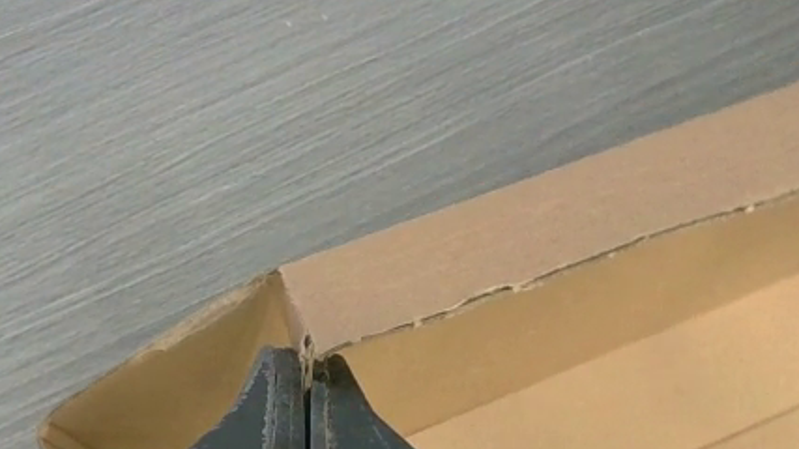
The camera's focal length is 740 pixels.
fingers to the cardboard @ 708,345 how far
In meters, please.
0.270 m.
